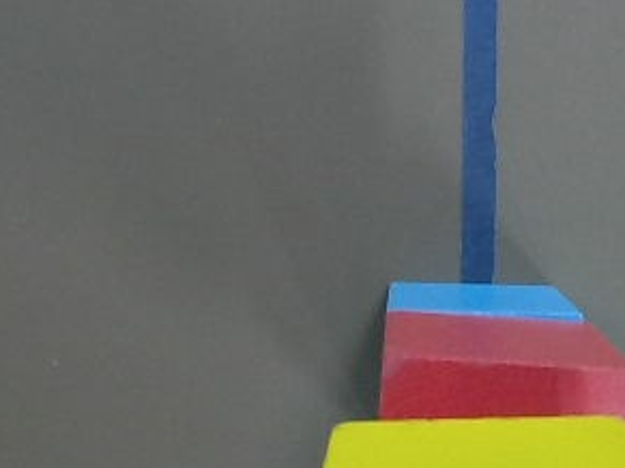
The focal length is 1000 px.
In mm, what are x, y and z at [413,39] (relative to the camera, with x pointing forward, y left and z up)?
(285, -29, 56)

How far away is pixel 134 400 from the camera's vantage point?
0.303m

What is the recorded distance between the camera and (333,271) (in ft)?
0.964

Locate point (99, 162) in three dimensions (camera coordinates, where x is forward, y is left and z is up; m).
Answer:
(0.297, 0.061, 0.021)

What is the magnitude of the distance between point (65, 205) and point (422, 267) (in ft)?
0.345

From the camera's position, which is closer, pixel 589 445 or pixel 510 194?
pixel 589 445

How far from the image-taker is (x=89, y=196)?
298mm

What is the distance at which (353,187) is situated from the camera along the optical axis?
291 millimetres

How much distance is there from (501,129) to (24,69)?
13.9 cm

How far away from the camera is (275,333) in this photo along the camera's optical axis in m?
0.297

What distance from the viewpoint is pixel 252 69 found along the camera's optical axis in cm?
29.0

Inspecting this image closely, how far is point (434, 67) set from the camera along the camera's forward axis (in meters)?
0.285

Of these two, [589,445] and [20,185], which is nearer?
[589,445]

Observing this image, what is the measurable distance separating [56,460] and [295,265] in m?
0.089

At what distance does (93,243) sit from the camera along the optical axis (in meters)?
0.300

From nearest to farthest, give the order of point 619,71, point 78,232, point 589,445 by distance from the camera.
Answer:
point 589,445, point 619,71, point 78,232

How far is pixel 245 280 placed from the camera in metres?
0.296

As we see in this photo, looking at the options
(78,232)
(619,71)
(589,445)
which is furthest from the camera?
(78,232)

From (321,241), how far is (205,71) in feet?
0.196

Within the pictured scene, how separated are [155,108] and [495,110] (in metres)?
0.099

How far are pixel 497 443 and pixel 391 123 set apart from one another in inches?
5.40

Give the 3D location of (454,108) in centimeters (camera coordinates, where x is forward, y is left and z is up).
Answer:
(28.6, -4.1, 3.6)

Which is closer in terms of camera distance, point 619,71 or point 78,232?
point 619,71
